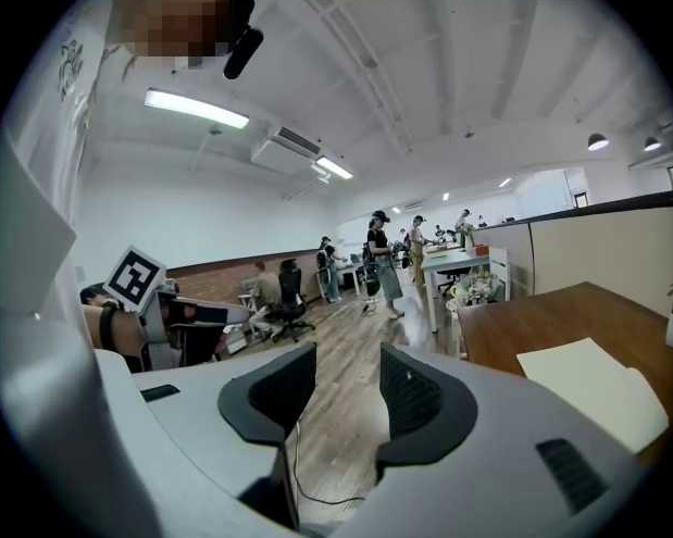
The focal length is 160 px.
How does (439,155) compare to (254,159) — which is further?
(439,155)

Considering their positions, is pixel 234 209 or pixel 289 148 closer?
pixel 289 148

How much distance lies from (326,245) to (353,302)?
1432mm

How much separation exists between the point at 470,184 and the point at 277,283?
15.301 feet

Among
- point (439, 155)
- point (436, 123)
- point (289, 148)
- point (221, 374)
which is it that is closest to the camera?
point (221, 374)

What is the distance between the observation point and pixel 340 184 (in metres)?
4.464

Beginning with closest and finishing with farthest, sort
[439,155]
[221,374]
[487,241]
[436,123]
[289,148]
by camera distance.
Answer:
[221,374]
[487,241]
[289,148]
[436,123]
[439,155]

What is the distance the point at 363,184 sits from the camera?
4226 mm

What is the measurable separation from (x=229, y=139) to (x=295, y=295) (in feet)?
8.722

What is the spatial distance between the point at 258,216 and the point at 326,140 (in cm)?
207.1

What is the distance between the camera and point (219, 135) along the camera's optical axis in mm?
1749

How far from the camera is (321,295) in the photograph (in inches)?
168.51

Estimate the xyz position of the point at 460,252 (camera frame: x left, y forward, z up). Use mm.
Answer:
(-1556, 1758, 197)

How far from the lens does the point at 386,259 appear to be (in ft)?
7.307

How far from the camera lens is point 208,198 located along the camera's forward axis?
7.745ft

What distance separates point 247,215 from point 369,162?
3.223 meters

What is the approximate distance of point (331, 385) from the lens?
1.249 meters

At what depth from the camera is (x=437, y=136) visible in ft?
9.551

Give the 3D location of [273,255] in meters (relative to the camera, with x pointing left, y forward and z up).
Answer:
(1.323, 3.332, 0.269)

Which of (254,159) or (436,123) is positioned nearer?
(254,159)

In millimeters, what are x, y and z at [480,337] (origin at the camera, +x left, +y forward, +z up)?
(-375, 330, -185)

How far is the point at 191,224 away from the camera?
216.2 cm

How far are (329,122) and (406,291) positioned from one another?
363.4cm
